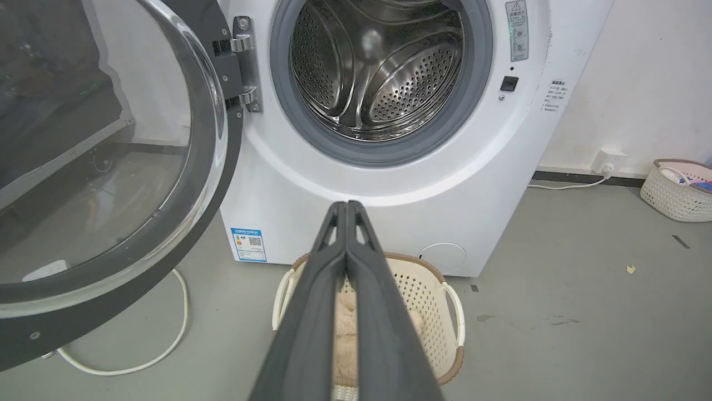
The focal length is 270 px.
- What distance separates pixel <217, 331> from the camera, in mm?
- 554 mm
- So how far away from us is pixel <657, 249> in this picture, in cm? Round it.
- 81 cm
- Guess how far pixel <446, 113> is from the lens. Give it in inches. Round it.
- 18 in
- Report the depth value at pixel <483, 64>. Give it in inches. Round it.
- 16 in
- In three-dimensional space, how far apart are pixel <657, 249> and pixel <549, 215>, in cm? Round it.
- 33 cm
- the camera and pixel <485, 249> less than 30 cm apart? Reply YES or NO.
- NO
